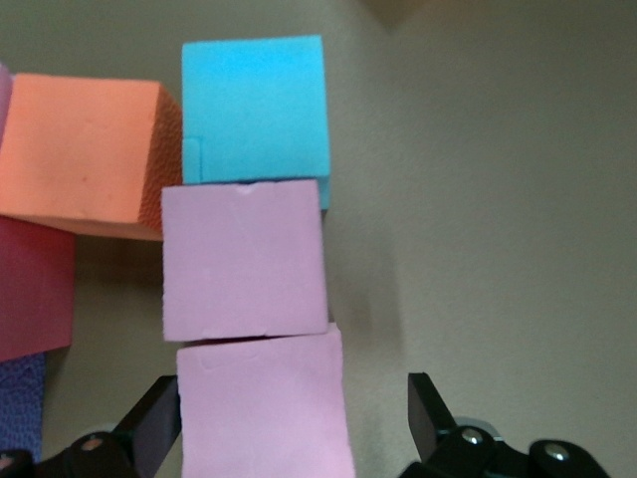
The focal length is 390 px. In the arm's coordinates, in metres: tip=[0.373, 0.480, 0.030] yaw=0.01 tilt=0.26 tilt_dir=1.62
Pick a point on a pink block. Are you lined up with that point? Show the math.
Pink block: at (264, 412)
Spot straight below the gripper: (295, 380)
Offset right in the image ≈ -0.009 m
Offset up in the image ≈ -0.005 m
Image right, in the arm's axes = (cos(yaw), sin(yaw)) = (cos(0.01), sin(0.01)) = (1.000, 0.010)
Image up, in the arm's axes = (-sin(yaw), cos(yaw)) = (-0.010, 1.000)
Move = offset right · image right + offset up · image up = -0.009 · (1.000, 0.010) + (-0.005) · (-0.010, 1.000) = (-0.009, -0.005) m
New position = tip + move = (0.373, 0.480) + (-0.009, -0.005) = (0.364, 0.475) m
Distance to move = √((-0.009)² + (-0.005)²) = 0.010 m
Lined up (within 0.02 m)? 0.010 < 0.02, so yes
